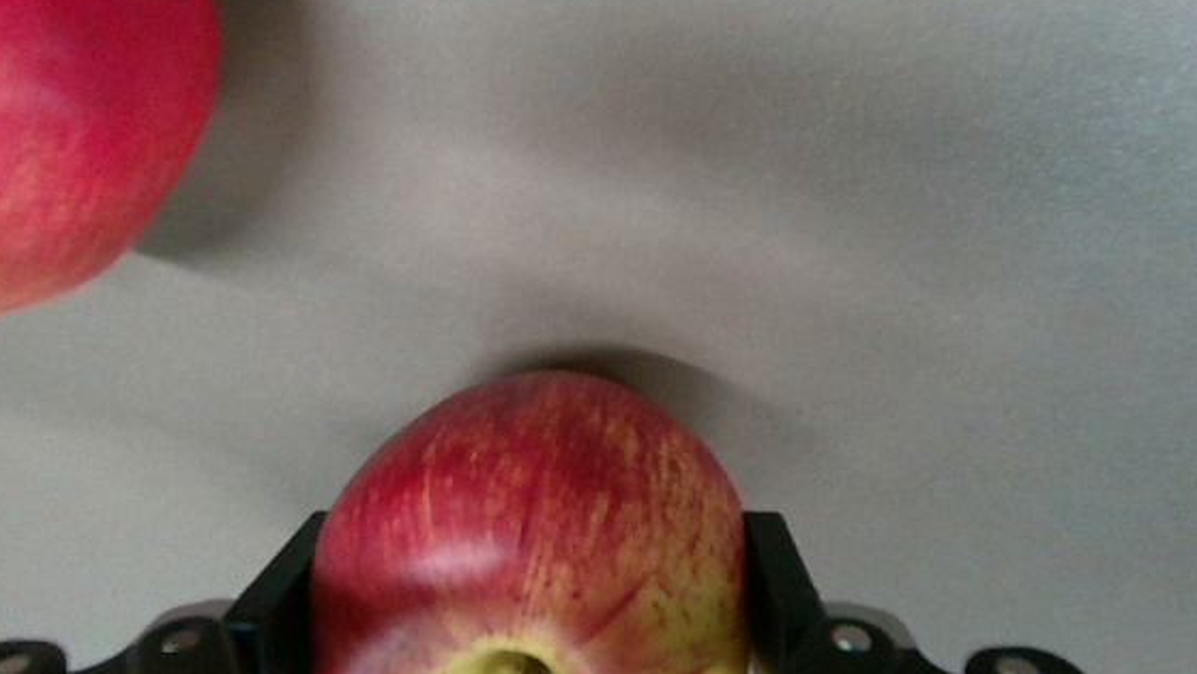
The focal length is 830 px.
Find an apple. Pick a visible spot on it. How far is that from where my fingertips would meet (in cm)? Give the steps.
Where the fingertips would meet: pixel (544, 570), depth ~ 16.4 cm
Apple: pixel (526, 584), depth ~ 11.5 cm
Ahead = object depth - fingertip depth = 11.5 - 16.4 = -4.9 cm
Right of the fingertips ~ 0.1 cm
Down from the fingertips ~ -1.7 cm
Total distance = sqrt(ahead**2 + right**2 + down**2) = sqrt((-4.9)**2 + 0.1**2 + (-1.7)**2) = 5.2 cm
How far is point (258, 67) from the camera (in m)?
0.16
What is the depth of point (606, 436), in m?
0.13
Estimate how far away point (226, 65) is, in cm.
15.8
